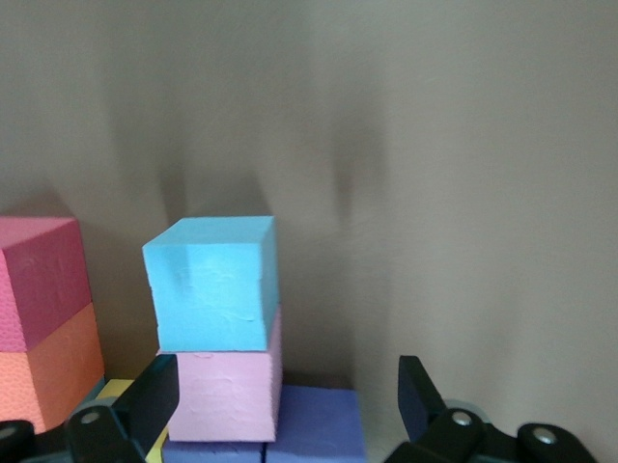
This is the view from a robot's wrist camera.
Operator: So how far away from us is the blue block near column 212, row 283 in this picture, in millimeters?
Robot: About 188 millimeters
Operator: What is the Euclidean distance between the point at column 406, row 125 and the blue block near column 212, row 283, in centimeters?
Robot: About 14.2 centimeters
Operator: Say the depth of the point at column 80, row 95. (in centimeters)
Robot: About 22.0 centimeters
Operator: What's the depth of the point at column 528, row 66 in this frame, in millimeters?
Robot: About 210 millimeters
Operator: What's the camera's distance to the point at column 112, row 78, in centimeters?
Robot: About 21.7 centimeters
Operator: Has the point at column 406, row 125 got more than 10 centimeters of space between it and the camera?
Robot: Yes
